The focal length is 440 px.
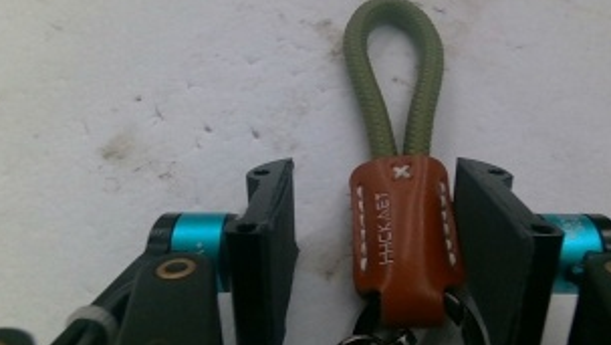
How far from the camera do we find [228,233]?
0.243ft

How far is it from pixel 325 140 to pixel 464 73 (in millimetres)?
52

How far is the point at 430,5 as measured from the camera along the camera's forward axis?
157 millimetres

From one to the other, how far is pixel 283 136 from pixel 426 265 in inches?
2.44

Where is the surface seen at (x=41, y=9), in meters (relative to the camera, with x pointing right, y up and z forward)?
(-0.094, 0.058, 0.164)

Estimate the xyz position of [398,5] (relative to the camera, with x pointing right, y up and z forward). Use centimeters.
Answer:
(3.2, 5.6, 14.7)

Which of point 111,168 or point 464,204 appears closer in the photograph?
point 464,204

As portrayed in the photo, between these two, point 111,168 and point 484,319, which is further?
point 111,168

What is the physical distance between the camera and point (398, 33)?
0.149 m

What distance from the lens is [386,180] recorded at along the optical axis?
0.305ft

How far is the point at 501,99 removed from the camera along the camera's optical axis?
0.132m

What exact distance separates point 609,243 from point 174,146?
0.109 metres

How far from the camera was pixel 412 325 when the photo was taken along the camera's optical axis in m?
0.081

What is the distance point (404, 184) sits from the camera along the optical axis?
0.091m

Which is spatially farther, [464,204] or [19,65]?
[19,65]

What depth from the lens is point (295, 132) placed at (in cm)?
12.9

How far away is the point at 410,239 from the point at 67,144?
4.06 inches

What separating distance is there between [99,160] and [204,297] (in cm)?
8.1

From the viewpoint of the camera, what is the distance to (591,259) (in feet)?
0.216

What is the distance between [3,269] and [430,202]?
10.4cm

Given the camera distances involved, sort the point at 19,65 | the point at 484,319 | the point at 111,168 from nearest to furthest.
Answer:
the point at 484,319 < the point at 111,168 < the point at 19,65

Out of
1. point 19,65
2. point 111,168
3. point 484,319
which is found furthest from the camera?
point 19,65

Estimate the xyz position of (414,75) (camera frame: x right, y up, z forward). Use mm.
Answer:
(35, 31, 138)
